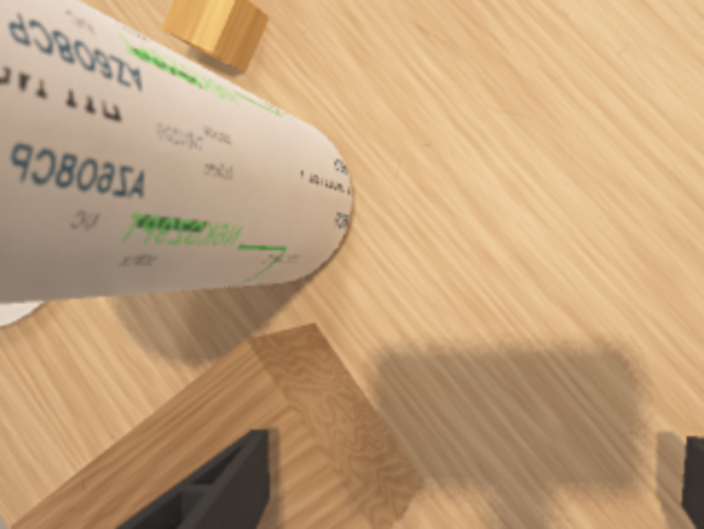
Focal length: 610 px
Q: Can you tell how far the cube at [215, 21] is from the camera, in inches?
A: The cube at [215, 21] sits about 7.4 inches away.
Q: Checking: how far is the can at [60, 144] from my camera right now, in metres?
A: The can at [60, 144] sits about 0.085 metres away.
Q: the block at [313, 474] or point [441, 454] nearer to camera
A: That's the block at [313, 474].
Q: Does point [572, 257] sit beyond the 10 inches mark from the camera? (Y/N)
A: N
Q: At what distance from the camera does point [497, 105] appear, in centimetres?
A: 18.0 centimetres, roughly.
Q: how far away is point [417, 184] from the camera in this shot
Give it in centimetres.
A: I'd estimate 18.8 centimetres.
